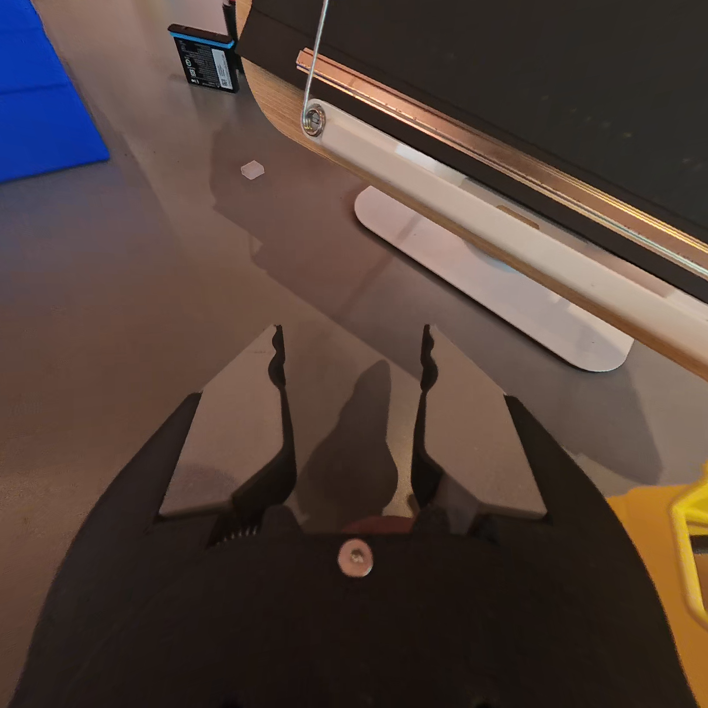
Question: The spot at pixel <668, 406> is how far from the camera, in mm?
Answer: About 189 millimetres.

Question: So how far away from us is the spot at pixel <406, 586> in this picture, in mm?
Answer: I'd say 46 millimetres.

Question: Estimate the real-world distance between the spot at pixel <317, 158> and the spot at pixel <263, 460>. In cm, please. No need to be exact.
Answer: They're about 28 centimetres apart.

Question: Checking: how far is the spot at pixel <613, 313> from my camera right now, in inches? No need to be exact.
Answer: Estimated at 4 inches.

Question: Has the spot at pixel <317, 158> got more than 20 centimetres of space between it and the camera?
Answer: yep

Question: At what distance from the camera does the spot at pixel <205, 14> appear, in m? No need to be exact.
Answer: About 0.37 metres from the camera.

